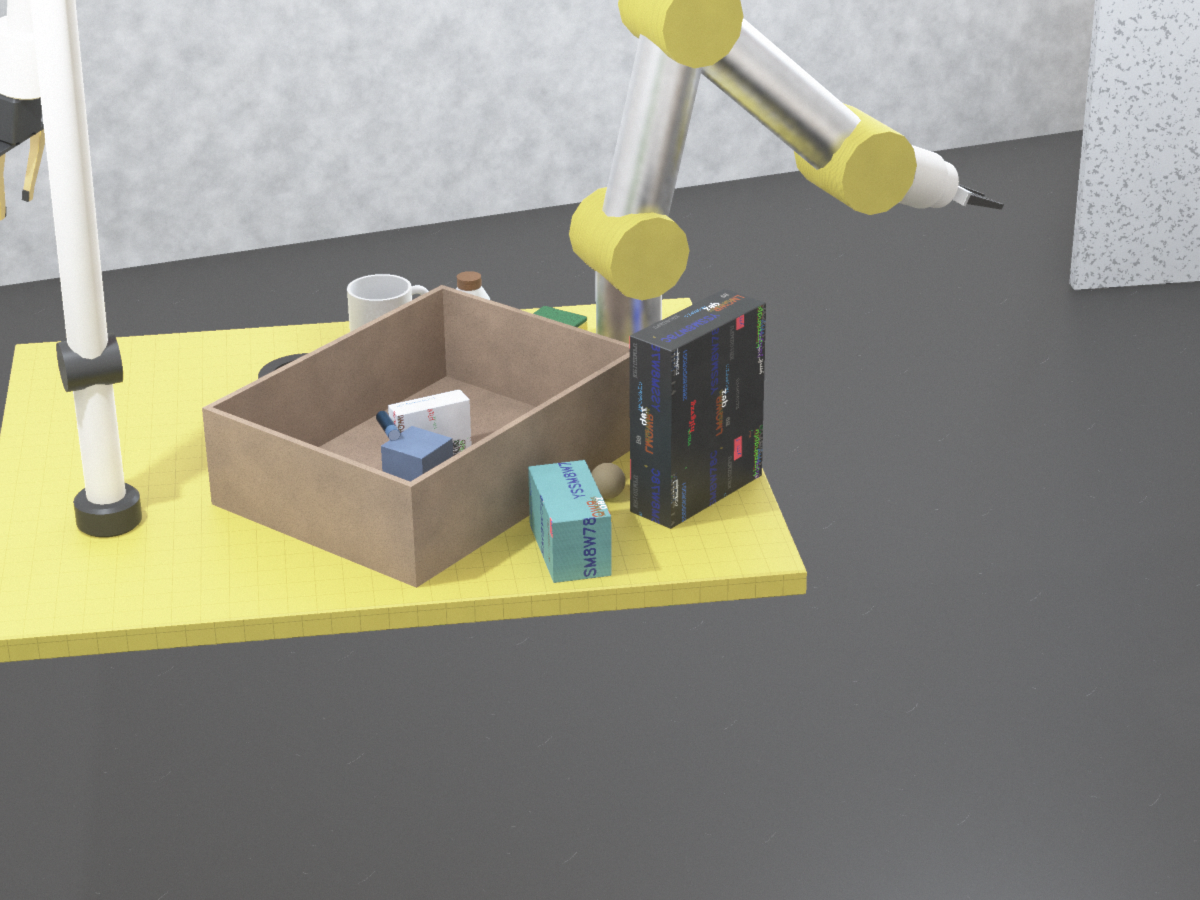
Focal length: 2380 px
lens-to-box near [570, 521] distance - 2.45m
camera-to-surface at [516, 402] distance - 2.84m
3D dist the battery near [388, 425] to the ball near [609, 480] - 0.25m
the ball near [609, 480] z-depth - 2.61m
d(the surface at [334, 391], the surface at [554, 512]) - 0.40m
distance from camera to the battery near [388, 425] - 2.64m
larger camera distance the surface at [334, 391] or the surface at [1121, 810] - the surface at [1121, 810]
